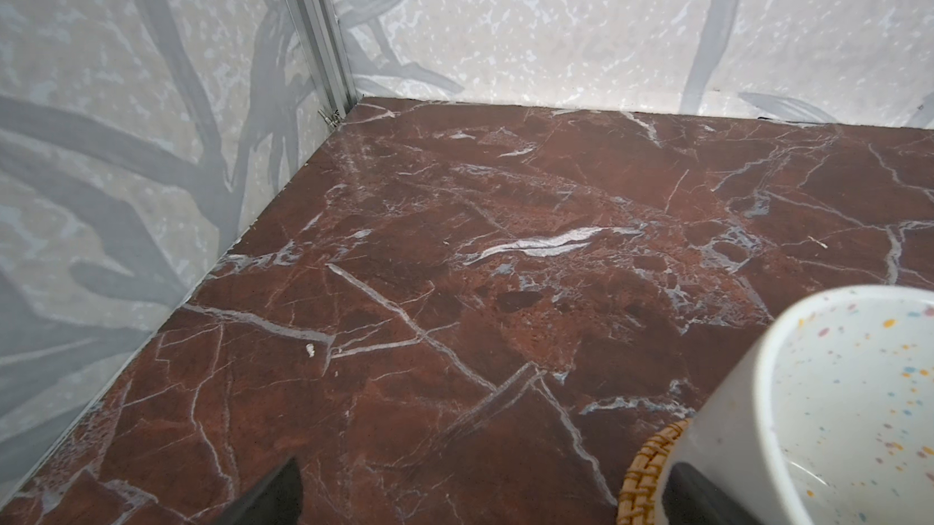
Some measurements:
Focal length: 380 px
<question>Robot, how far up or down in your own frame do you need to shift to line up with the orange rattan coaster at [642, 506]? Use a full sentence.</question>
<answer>To bring the jaws onto the orange rattan coaster at [642, 506] vertically in the wrist view, the gripper should travel 5.7 cm down.</answer>
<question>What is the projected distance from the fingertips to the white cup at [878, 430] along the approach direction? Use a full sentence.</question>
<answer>Measured along the approach axis, the fingertips are short of the white cup at [878, 430] by 1.8 cm.</answer>
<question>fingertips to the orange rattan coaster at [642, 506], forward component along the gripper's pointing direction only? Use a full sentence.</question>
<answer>Measured along the approach axis, the fingertips are short of the orange rattan coaster at [642, 506] by 3.3 cm.</answer>
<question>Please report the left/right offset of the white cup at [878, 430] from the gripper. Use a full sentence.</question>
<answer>Lining my fingers up with the white cup at [878, 430] takes a sideways move of 11.9 cm to the right.</answer>
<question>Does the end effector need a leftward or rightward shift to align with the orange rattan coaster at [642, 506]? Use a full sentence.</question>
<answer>Measured against the claw, the orange rattan coaster at [642, 506] lies right.</answer>
